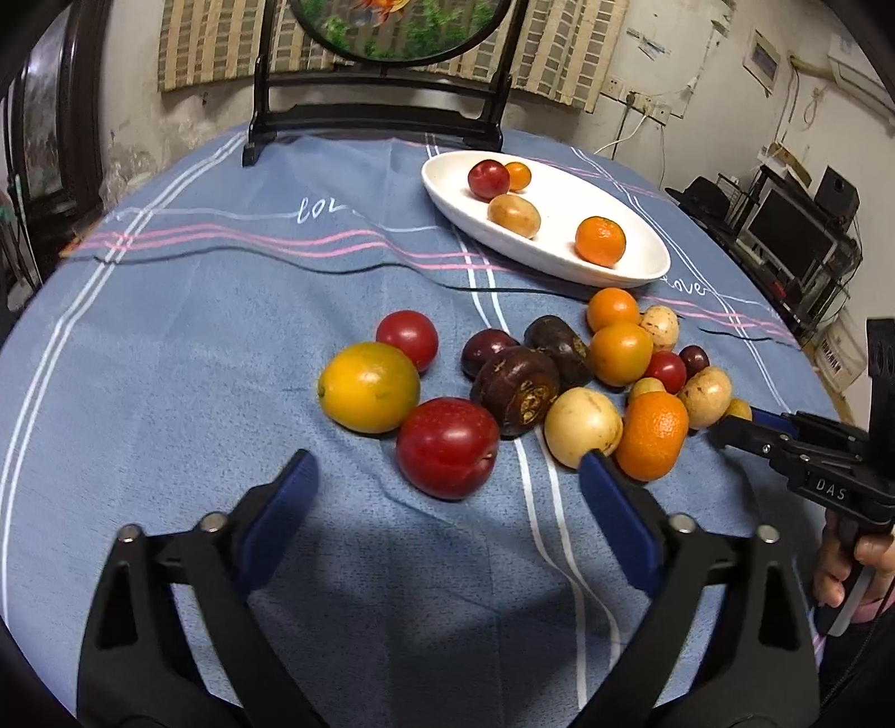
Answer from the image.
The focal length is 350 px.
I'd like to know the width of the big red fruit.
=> 3.8 cm
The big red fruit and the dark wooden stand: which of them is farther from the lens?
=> the dark wooden stand
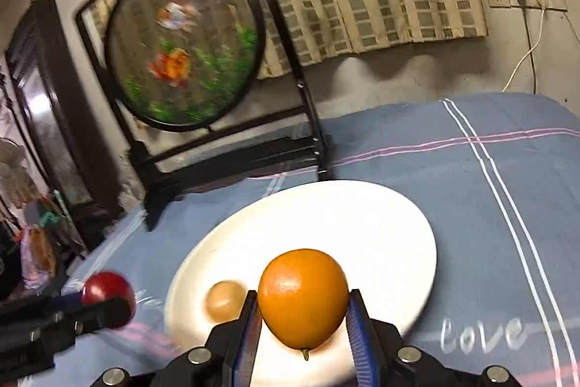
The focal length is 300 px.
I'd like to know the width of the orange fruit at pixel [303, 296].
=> 3.6 cm
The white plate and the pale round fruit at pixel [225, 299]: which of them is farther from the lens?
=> the white plate
